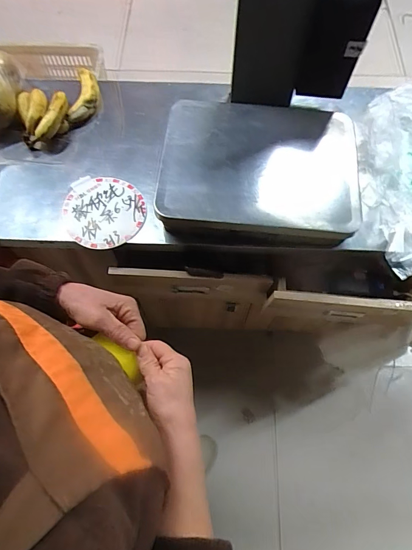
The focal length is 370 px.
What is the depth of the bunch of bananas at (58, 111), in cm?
83.3
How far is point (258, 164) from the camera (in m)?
0.709
